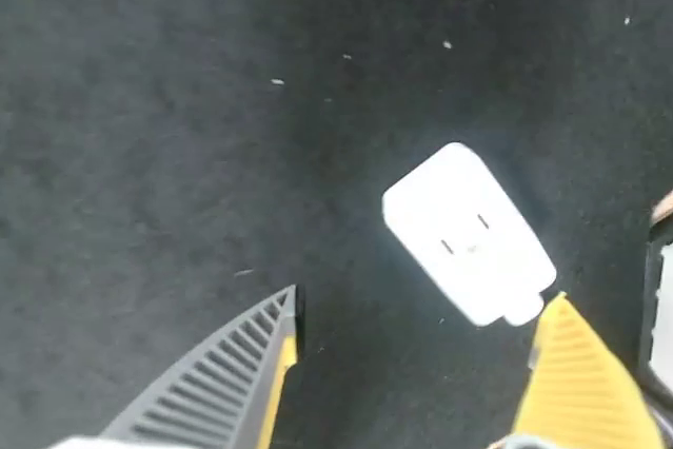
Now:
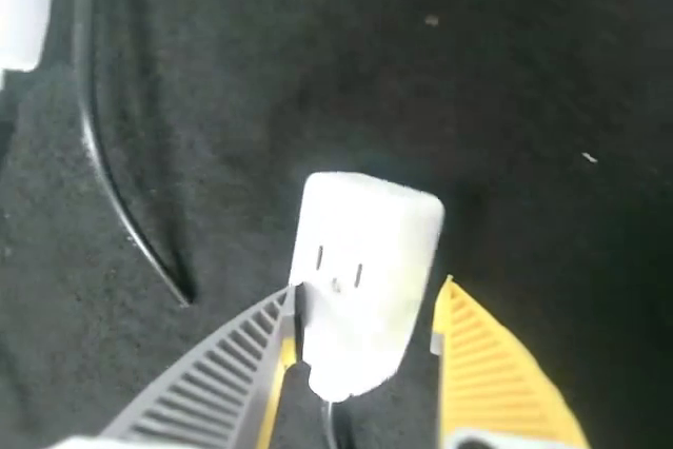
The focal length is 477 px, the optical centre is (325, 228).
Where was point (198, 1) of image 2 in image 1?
out of view
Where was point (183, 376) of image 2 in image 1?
on the gripper
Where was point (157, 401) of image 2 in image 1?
on the gripper
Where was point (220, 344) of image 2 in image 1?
on the gripper
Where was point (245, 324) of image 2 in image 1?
on the gripper
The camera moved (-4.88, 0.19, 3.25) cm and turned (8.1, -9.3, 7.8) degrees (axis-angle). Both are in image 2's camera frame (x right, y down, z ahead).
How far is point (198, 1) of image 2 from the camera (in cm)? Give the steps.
In image 1: out of view, so can't triangulate
Depth by eye ~ 12.6 cm
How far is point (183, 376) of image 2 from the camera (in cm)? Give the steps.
In image 1: it moves with the camera, so can't triangulate
Depth by eye ~ 9.4 cm
